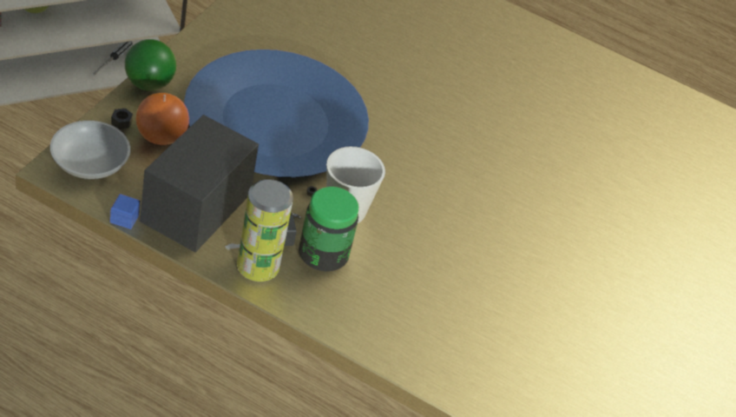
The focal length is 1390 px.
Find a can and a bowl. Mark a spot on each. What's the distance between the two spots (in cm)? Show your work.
Can: at (264, 230), depth ≈ 164.4 cm
Bowl: at (89, 148), depth ≈ 181.7 cm
Difference across the image ≈ 26.3 cm
Depth difference = 181.7 - 164.4 = 17.3 cm
Distance = sqrt(difference across the image^2 + depth difference^2) = sqrt(26.3^2 + 17.3^2) = 31.5 cm
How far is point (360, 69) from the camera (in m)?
2.029
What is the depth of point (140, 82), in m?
1.881
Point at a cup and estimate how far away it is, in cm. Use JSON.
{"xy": [356, 175], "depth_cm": 181.9}
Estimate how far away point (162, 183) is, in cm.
168.1
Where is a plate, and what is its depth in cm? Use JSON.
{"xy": [281, 108], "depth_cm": 193.6}
